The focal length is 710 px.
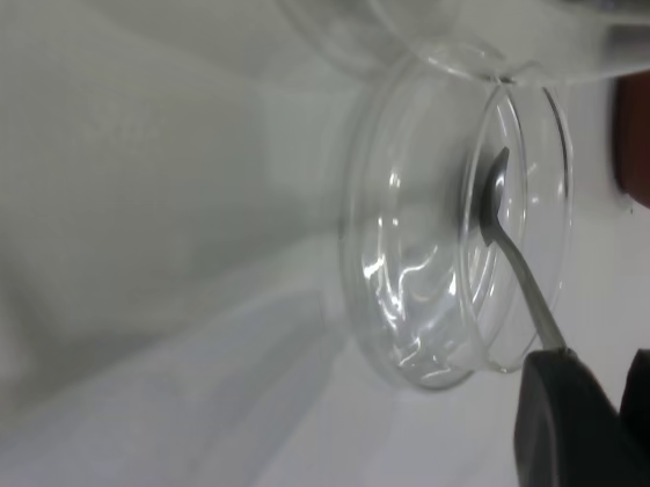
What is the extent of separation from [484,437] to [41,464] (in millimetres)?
175

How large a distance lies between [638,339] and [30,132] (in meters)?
0.405

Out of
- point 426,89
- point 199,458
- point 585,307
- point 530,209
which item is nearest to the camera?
point 199,458

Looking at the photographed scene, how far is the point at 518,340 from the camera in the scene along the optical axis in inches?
10.26

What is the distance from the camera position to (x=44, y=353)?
0.104m

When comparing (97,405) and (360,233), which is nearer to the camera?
(97,405)

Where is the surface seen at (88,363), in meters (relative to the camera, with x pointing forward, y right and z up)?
(0.110, -0.037, -0.019)

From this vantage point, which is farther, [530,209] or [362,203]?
[530,209]

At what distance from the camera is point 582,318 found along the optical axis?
327 mm

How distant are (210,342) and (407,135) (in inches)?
3.12

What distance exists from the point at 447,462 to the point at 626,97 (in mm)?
191

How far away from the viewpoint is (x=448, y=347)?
21.5 cm

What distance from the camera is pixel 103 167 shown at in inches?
4.27

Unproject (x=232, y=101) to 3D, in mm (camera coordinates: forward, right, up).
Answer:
(129, -17, 26)

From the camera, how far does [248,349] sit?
14.1 centimetres

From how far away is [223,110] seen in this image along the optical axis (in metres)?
0.128

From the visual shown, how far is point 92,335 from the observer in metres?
0.110

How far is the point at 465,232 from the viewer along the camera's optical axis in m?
0.211

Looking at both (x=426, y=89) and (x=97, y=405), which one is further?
(x=426, y=89)

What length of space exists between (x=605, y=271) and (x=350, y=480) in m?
0.220

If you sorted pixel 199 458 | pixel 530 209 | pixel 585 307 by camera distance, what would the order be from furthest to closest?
pixel 585 307 > pixel 530 209 > pixel 199 458

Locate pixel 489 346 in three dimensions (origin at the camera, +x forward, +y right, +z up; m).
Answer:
(0.239, 0.055, -0.035)

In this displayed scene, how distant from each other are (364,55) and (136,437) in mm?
95
